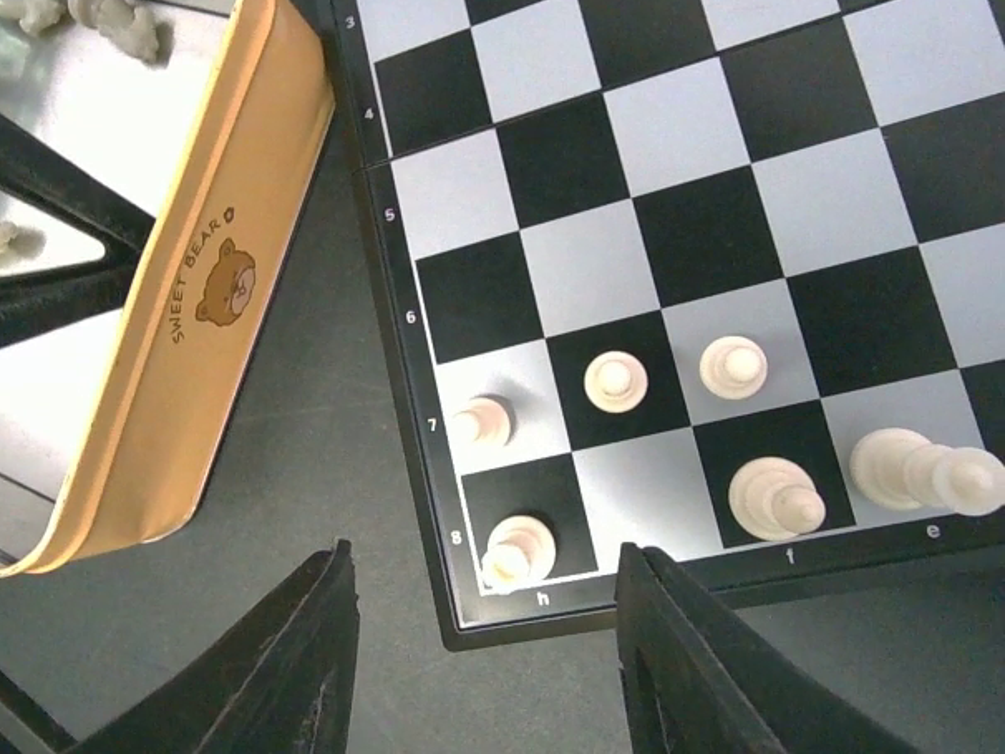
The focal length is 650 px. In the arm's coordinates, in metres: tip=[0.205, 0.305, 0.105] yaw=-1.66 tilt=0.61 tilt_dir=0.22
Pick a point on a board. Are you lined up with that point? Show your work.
Board: at (645, 158)
Spot straight below the gripper: (546, 518)
Error right in the picture ≈ 0.028 m
Error up in the picture ≈ 0.097 m
Picture right, in the arm's axes = (cos(yaw), sin(yaw)) = (cos(-1.66), sin(-1.66)) = (-0.089, -0.996)
Picture up, in the arm's axes = (-sin(yaw), cos(yaw)) = (0.996, -0.089)
Move = error right × picture right + error up × picture up = 0.028 × (-0.089, -0.996) + 0.097 × (0.996, -0.089) = (0.094, -0.037) m
Goal = tip + move = (0.205, 0.305) + (0.094, -0.037) = (0.299, 0.268) m
Distance to move = √(0.094² + (-0.037)²) = 0.101 m
Lined up (within 0.02 m)? 0.101 ≥ 0.02, so no
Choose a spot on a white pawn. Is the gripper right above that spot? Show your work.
White pawn: at (100, 9)
Spot straight below the gripper: (546, 518)
Error right in the picture ≈ -0.142 m
Error up in the picture ≈ 0.160 m
Picture right, in the arm's axes = (cos(yaw), sin(yaw)) = (cos(-1.66), sin(-1.66)) = (-0.089, -0.996)
Picture up, in the arm's axes = (-sin(yaw), cos(yaw)) = (0.996, -0.089)
Move = error right × picture right + error up × picture up = -0.142 × (-0.089, -0.996) + 0.160 × (0.996, -0.089) = (0.172, 0.127) m
Goal = tip + move = (0.205, 0.305) + (0.172, 0.127) = (0.377, 0.432) m
Distance to move = √(0.172² + 0.127²) = 0.214 m
Lined up (within 0.02 m)? 0.214 ≥ 0.02, so no
